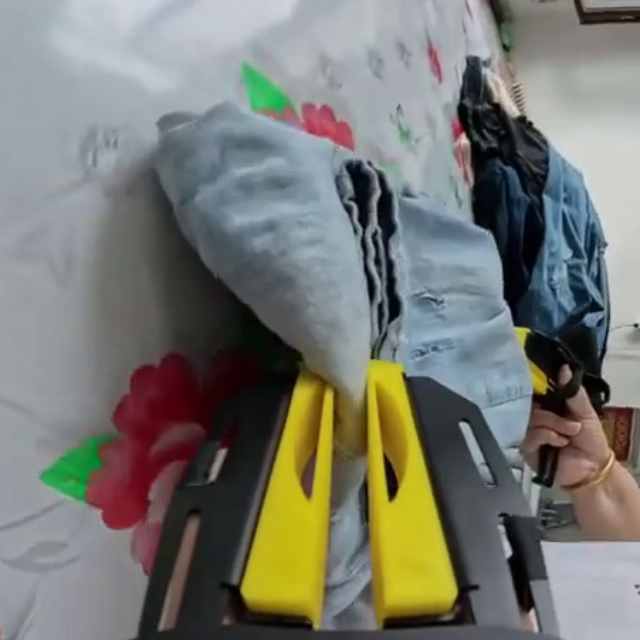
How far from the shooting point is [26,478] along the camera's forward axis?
0.583ft

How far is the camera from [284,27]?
376mm

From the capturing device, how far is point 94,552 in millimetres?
201

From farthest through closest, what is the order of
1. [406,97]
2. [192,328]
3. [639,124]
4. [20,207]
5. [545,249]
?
[639,124] > [545,249] > [406,97] > [192,328] > [20,207]

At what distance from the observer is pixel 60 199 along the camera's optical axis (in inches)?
8.09

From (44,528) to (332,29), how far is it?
1.971ft

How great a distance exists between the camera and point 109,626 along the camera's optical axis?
0.637ft

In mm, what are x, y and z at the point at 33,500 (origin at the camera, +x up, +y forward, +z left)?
(-96, 178, 166)

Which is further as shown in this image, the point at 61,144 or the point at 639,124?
the point at 639,124

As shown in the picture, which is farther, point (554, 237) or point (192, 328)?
point (554, 237)

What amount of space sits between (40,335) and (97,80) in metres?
0.168

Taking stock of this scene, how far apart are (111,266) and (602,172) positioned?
305.6cm

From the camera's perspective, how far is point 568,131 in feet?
7.761

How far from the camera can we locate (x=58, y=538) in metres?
0.185

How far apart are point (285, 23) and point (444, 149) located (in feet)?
1.871

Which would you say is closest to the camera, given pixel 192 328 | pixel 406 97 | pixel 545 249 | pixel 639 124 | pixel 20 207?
pixel 20 207

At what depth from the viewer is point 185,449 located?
0.271m

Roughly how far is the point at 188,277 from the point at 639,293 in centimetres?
284.2

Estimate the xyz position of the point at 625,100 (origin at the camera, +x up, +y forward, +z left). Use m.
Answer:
(1.687, 2.118, -2.154)

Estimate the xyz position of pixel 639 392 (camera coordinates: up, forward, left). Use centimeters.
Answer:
(-44.0, 208.1, -213.0)

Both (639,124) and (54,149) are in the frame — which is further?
(639,124)

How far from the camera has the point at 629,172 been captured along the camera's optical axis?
2.128 m

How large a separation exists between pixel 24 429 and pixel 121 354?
76 millimetres
